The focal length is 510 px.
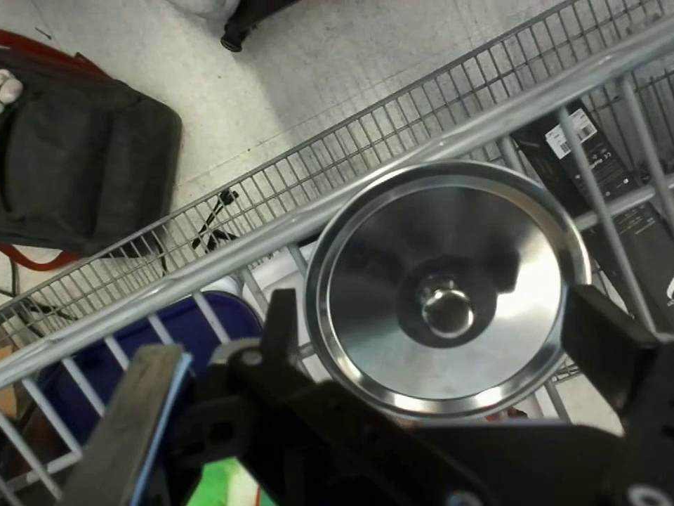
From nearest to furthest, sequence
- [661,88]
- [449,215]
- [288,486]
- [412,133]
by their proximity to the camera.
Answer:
[288,486] < [449,215] < [661,88] < [412,133]

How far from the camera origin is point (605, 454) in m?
0.09

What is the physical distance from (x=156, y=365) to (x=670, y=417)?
9.6 cm

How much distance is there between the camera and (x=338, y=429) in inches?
3.32

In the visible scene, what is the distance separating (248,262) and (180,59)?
2.414ft

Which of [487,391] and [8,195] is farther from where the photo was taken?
[8,195]

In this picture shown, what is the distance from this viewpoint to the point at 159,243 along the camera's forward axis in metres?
0.86

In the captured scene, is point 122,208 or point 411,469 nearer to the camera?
point 411,469

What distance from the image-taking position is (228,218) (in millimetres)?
842

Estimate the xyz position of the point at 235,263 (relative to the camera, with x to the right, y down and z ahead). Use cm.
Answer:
(-3.8, 0.4, 19.3)

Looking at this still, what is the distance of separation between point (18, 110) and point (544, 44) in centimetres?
74.7

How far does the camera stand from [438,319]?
0.16 metres

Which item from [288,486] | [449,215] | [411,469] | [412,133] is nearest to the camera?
[411,469]

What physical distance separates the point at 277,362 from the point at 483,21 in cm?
79.3

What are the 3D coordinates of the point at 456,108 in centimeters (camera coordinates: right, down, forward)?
(17.7, -21.5, 76.6)

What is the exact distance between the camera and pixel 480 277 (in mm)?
159

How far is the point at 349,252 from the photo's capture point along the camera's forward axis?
0.16 metres

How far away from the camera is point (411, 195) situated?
6.12 inches

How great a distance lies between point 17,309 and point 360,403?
1035 millimetres

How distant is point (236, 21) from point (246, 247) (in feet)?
2.07

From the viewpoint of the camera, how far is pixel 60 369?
626 mm

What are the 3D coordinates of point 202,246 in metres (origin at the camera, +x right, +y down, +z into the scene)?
(-0.230, -0.011, 0.882)

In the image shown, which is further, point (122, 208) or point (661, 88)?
point (122, 208)
